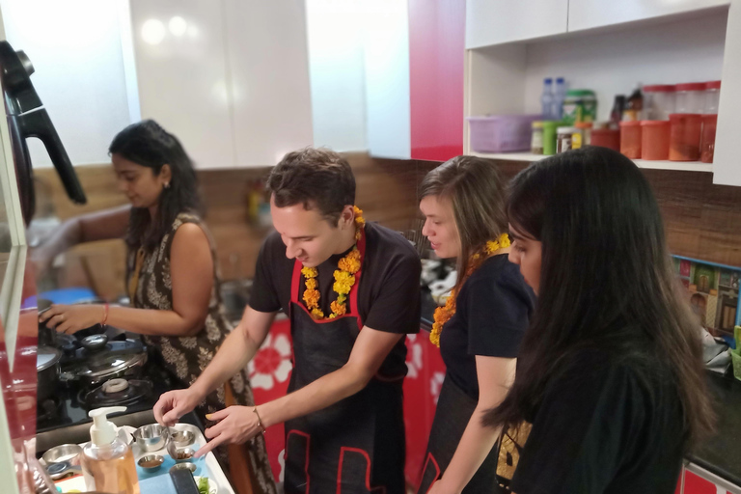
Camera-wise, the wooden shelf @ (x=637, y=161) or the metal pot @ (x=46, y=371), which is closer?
The metal pot.
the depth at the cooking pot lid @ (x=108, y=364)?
2.10 m.
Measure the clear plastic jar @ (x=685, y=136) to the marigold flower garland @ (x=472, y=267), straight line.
0.90 m.
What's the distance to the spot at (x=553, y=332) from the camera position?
1.47 m.
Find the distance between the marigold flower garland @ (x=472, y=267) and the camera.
1.96 m.
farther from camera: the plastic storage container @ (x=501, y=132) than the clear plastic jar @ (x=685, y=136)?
Yes.
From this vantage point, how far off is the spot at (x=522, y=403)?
1.52 m.
